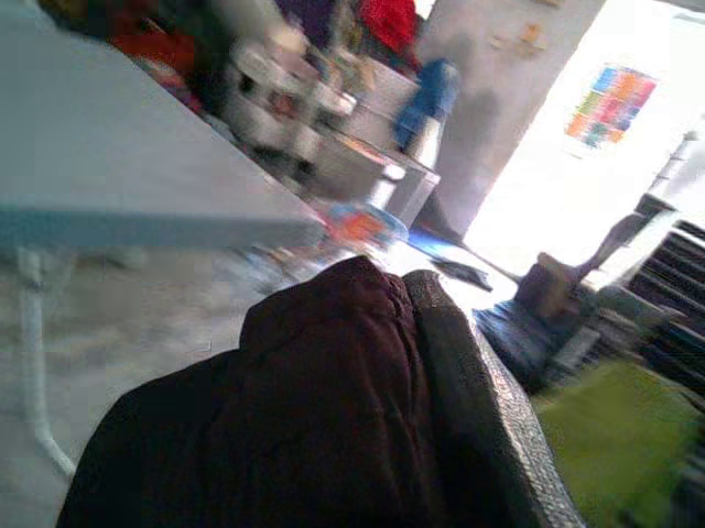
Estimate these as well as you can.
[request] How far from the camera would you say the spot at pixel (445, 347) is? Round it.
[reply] 3 in.
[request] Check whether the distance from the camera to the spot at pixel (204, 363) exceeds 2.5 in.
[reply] Yes.
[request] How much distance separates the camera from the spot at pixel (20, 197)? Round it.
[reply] 15 in.
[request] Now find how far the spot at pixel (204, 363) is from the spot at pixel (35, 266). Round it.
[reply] 35 in.
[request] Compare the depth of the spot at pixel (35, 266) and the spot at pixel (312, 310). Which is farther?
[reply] The spot at pixel (35, 266).
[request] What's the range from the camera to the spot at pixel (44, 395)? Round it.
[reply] 39 in.
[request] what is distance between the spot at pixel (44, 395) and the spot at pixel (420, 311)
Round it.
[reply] 47 in.
